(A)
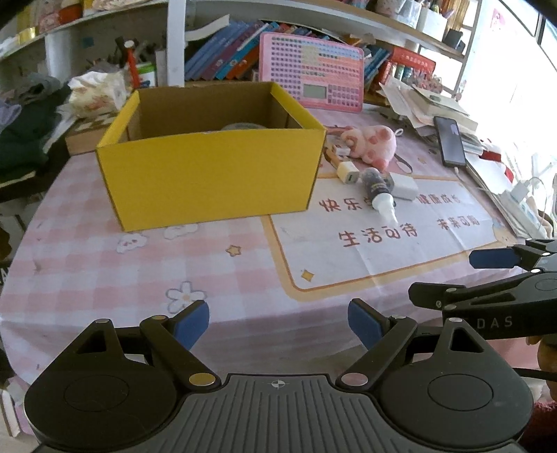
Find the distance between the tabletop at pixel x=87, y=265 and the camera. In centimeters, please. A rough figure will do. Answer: 24
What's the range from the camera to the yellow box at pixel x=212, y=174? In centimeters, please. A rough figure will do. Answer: 26
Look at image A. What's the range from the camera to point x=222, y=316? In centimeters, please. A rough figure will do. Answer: 23
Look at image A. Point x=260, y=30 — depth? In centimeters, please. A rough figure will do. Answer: 54
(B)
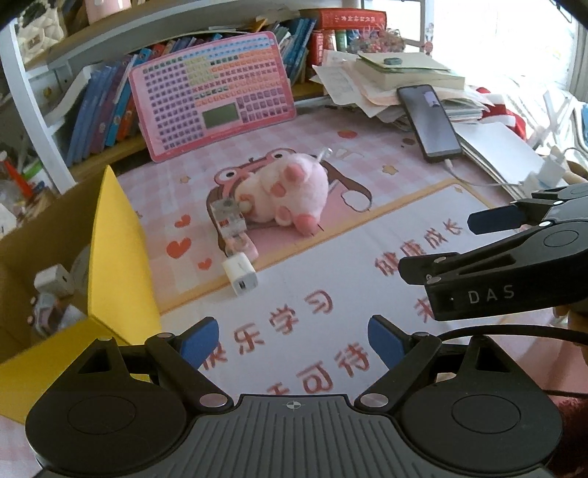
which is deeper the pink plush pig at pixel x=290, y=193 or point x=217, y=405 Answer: pink plush pig at pixel x=290, y=193
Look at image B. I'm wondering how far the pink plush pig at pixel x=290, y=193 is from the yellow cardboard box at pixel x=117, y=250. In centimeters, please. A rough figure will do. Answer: 18
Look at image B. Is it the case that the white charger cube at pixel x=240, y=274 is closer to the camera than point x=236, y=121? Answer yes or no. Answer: yes
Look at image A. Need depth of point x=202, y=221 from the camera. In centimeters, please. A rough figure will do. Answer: 31
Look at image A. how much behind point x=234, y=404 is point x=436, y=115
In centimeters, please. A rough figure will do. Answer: 52
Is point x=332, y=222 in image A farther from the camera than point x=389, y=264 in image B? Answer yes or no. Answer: yes
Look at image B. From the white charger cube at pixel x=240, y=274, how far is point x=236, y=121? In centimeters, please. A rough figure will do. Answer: 39
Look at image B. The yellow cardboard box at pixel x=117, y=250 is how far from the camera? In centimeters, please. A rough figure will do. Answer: 21
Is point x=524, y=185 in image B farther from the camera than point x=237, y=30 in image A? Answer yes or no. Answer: no
